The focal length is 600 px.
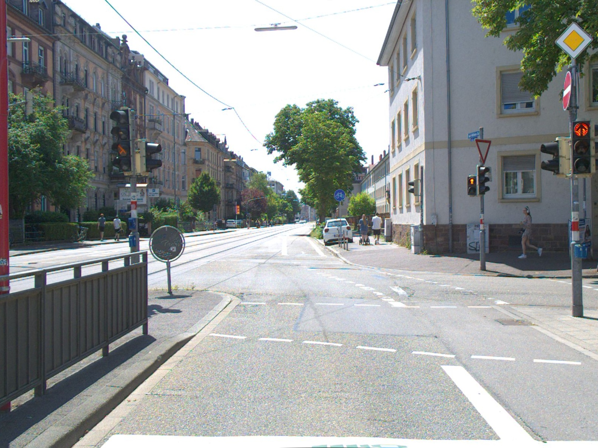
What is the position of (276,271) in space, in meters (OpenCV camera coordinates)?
(-0.66, 1.34, 17.93)

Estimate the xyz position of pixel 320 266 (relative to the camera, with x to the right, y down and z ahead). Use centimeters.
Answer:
(74, 136, 2039)

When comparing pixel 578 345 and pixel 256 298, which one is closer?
pixel 578 345

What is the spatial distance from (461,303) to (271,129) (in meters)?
51.4

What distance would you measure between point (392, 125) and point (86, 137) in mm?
34690

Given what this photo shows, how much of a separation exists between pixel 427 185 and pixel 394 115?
1043cm

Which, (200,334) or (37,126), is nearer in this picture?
(200,334)

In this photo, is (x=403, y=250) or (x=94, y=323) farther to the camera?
(x=403, y=250)

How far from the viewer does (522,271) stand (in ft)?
56.0

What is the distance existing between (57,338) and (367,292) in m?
8.29

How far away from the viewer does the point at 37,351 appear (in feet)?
15.7

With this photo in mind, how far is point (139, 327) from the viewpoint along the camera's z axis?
24.0 feet

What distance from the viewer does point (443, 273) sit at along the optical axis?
17625mm

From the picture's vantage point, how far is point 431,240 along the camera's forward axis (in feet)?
75.5

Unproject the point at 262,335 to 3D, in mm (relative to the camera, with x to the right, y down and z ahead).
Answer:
(-497, 1437, 8202)

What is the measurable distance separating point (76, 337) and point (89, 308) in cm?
40

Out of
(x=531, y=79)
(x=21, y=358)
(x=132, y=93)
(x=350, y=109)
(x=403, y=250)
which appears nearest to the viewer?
(x=21, y=358)

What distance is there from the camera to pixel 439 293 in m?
12.7

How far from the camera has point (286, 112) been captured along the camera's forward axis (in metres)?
62.3

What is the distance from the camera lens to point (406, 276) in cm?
1617

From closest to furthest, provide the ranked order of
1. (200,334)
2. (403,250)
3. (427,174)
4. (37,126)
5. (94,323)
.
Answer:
(94,323), (200,334), (427,174), (403,250), (37,126)

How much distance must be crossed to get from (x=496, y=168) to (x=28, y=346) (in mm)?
20075

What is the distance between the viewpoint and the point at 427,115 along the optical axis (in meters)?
23.1
